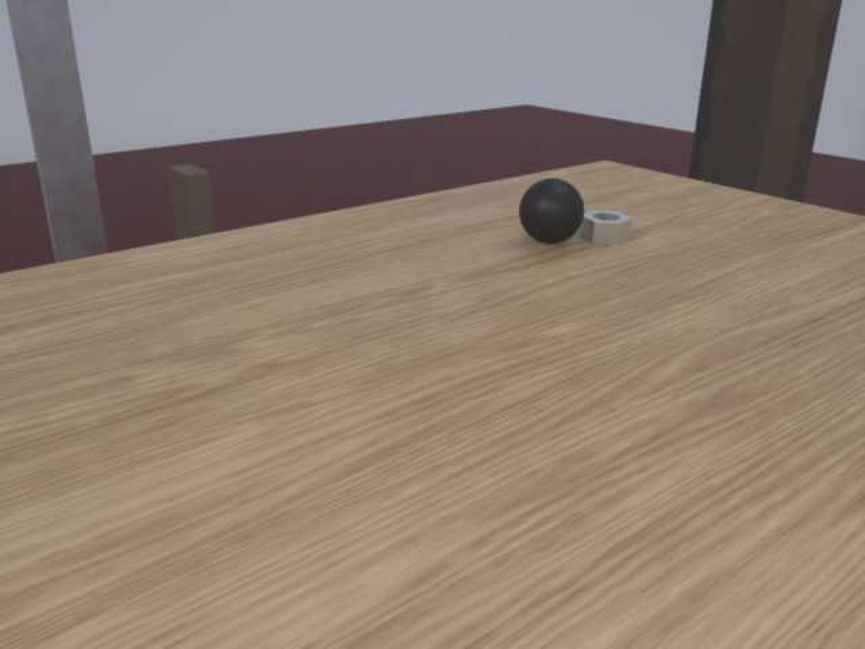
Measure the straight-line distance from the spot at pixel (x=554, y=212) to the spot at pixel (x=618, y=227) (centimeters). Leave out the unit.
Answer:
6.5
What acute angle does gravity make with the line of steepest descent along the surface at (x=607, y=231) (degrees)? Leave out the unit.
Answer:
0
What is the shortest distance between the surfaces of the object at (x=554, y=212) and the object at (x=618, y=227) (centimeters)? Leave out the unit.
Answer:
0.6
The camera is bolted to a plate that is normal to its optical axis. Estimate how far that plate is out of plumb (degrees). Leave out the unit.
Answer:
23
